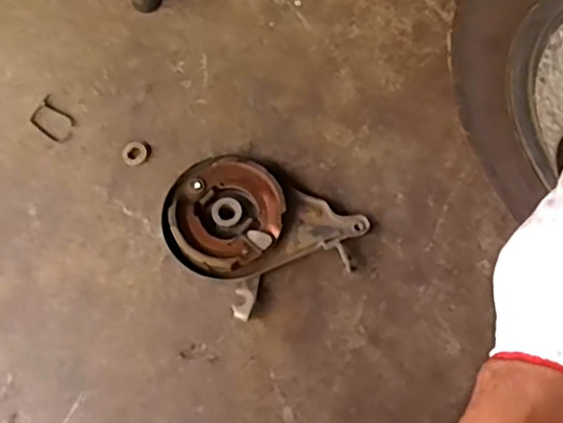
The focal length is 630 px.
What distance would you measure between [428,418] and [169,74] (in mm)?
425

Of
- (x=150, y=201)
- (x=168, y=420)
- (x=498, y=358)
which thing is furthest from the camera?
(x=150, y=201)

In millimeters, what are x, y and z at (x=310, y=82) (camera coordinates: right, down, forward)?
(31, -137, 666)

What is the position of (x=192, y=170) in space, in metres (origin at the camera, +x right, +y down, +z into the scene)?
(-0.086, -0.040, 0.618)

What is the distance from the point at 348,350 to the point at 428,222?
0.484 feet

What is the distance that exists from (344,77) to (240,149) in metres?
0.136

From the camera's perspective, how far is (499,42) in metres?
0.469

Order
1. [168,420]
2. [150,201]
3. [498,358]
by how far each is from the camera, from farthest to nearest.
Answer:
[150,201] > [168,420] > [498,358]

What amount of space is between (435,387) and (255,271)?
0.193 metres

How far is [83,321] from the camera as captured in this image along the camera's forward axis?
1.937ft

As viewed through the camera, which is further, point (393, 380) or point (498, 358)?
point (393, 380)

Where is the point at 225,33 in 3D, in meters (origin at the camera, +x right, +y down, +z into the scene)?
(-0.060, -0.192, 0.686)

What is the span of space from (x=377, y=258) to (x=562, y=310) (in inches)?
10.35

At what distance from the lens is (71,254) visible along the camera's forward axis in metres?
0.611

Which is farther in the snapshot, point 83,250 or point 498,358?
point 83,250

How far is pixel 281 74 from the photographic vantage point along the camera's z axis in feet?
2.203

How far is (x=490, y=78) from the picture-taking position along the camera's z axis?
0.503 m

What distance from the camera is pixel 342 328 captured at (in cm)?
58.6

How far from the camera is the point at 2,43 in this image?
0.688 meters

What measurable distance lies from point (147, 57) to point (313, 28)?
0.181 m

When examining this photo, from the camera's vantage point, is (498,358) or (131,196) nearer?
(498,358)

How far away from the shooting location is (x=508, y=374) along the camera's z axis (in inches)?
13.55

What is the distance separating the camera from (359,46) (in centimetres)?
67.6
